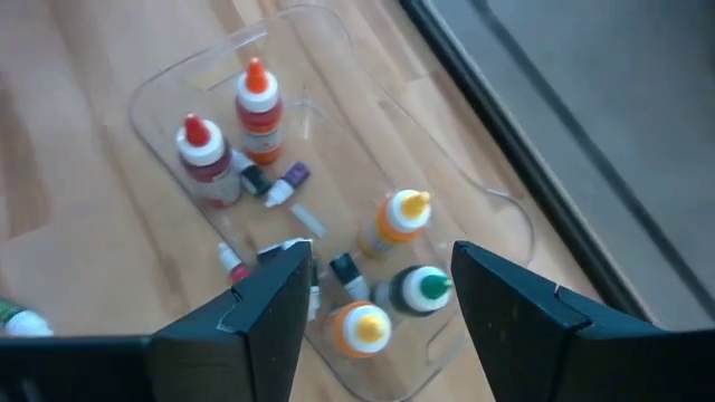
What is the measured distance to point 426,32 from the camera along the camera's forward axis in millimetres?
427

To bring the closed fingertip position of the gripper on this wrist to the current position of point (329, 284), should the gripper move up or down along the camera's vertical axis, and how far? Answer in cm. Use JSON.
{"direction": "down", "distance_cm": 5.4}

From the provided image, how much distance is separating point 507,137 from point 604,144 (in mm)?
1533

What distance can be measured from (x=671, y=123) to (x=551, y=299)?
2234 millimetres

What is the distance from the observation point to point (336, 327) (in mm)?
234

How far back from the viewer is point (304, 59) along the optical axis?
390mm

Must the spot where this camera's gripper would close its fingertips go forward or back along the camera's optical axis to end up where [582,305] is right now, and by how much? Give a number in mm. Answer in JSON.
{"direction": "back", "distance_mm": 42}

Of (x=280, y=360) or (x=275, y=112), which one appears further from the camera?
(x=275, y=112)

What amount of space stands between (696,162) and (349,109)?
2.027 m

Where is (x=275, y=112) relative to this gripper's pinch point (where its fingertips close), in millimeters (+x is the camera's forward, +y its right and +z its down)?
(164, -70, -85)

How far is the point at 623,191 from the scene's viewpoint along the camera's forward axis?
1.524 metres

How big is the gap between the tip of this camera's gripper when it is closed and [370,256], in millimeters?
217

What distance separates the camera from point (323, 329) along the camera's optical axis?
301 millimetres

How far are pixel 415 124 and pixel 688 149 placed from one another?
197.3 cm

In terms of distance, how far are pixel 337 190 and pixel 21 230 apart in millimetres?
257

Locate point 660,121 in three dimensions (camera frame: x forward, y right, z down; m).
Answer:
(1.701, 1.442, -0.375)

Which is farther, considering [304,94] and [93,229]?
[304,94]

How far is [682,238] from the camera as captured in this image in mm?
1497

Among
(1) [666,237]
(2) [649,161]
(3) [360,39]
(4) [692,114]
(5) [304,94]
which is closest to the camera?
(5) [304,94]

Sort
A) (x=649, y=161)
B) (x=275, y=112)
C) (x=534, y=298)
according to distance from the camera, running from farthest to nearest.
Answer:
1. (x=649, y=161)
2. (x=275, y=112)
3. (x=534, y=298)

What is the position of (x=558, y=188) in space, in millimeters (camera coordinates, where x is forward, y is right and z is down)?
(378, 211, -13)

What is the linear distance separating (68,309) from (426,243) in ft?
0.973

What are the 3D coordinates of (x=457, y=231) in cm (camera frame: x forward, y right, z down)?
(35.7, 10.0, 3.0)

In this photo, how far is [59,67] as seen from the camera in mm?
336

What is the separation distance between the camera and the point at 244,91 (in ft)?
0.825

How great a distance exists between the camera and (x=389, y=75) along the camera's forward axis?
40.4 centimetres

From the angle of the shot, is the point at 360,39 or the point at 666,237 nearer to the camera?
the point at 360,39
